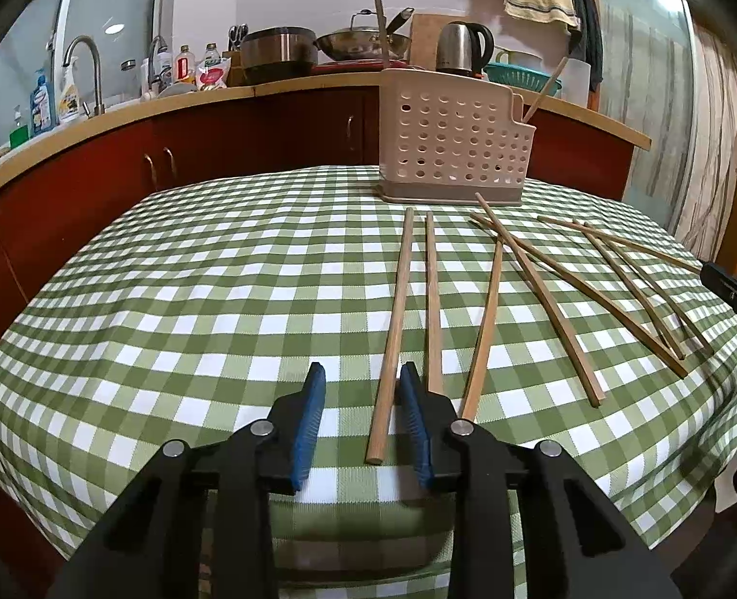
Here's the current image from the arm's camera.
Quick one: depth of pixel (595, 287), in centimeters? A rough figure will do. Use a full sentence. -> The camera is separated from pixel (595, 287) by 19 centimeters.
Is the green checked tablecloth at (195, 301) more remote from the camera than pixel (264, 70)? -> no
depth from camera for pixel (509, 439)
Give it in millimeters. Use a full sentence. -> Relative to the camera, pixel (509, 439) sits at a depth of 104 millimeters.
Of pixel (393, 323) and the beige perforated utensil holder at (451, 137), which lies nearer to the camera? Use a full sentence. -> Of pixel (393, 323) and the beige perforated utensil holder at (451, 137), the shallower in depth is pixel (393, 323).
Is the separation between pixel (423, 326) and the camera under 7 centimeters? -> no
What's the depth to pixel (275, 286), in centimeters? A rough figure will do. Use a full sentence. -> The distance from the camera to pixel (275, 286) is 18 centimeters.
